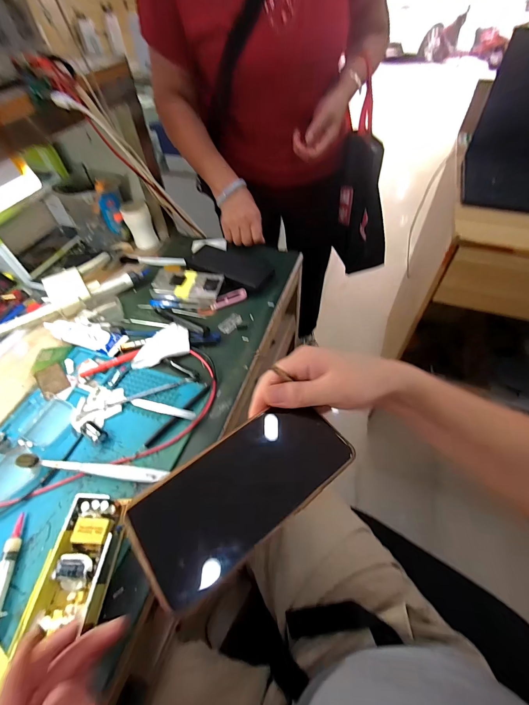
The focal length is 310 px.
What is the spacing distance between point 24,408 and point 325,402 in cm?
43.0

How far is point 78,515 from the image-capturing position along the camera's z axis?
12.74 inches

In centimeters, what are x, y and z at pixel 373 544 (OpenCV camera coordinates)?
(18.9, 33.2, 53.0)

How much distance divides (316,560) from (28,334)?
624 mm

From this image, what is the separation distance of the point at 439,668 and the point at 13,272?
2.789 ft

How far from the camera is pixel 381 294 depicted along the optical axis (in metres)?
1.56

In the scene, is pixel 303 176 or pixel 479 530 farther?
pixel 479 530

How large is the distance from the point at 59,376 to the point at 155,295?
201 mm

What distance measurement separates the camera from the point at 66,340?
1.639 ft

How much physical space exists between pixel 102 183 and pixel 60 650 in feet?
2.18

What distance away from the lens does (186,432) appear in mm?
400

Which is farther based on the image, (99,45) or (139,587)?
(99,45)

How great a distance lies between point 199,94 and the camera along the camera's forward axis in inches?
22.88

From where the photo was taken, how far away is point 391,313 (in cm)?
149.9

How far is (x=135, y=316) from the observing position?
1.757 feet

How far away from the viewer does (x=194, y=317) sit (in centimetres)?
53.3

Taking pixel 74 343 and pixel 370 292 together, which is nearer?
pixel 74 343

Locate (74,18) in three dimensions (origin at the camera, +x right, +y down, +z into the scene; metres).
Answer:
(-0.811, -1.427, 1.306)

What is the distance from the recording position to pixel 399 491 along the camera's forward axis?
104.2 cm

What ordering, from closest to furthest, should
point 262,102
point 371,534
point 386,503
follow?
point 371,534 → point 262,102 → point 386,503

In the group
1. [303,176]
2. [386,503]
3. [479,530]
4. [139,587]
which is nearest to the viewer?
[139,587]

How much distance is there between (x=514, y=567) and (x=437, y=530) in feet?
0.63

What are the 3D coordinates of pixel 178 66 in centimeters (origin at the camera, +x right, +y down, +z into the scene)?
(-15.4, -51.3, 55.0)
